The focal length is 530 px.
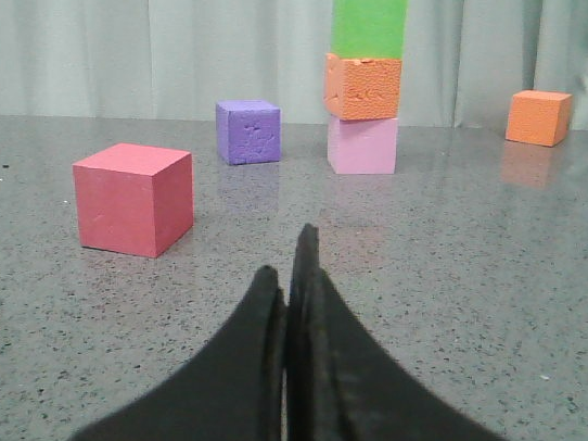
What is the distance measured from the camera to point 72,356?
0.274 m

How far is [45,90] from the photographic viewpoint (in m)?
0.780

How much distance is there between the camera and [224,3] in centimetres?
72.8

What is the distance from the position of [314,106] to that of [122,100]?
0.930 ft

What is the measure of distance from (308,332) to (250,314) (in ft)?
0.041

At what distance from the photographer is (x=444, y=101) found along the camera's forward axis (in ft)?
2.512

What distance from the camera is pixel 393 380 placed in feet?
0.236

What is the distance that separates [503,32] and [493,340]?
0.564 m

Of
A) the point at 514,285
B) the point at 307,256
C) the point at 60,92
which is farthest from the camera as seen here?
the point at 60,92

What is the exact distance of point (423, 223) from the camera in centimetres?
43.9

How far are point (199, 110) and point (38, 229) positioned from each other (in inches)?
16.09

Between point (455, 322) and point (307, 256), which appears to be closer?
point (307, 256)

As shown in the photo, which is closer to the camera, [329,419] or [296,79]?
[329,419]

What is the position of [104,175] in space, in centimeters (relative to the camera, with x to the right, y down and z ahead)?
(-12.7, -3.0, 35.9)

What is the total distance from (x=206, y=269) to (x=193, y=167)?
9.18 inches

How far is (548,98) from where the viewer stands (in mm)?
667

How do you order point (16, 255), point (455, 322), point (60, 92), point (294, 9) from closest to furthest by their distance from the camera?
point (455, 322) < point (16, 255) < point (294, 9) < point (60, 92)

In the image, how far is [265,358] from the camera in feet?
0.263

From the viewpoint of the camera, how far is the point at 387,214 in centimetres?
45.5

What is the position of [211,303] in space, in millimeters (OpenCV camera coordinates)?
(-49, 49, 321)

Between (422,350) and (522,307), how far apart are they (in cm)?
8.1

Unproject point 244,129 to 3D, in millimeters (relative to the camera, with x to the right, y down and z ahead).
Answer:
(-53, -97, 567)

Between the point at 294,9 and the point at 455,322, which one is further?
the point at 294,9
